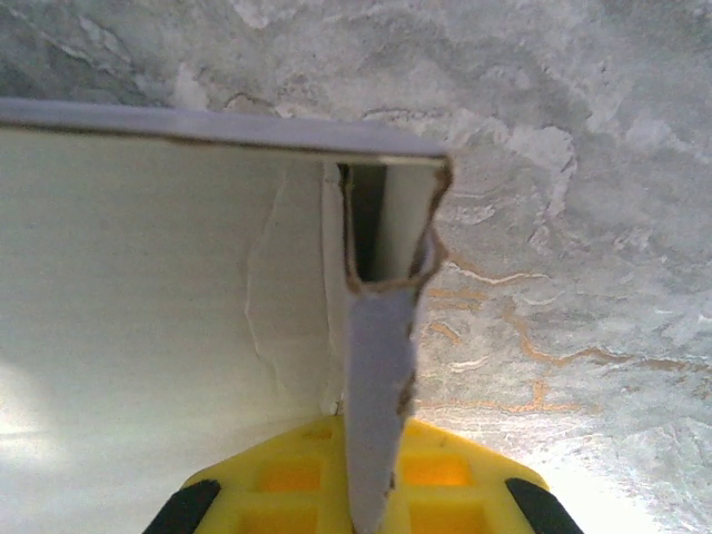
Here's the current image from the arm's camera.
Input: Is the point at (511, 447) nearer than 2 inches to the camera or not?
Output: nope
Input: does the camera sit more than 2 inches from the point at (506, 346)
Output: yep
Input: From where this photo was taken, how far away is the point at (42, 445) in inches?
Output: 4.1 inches
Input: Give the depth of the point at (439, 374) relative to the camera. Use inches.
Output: 3.9 inches
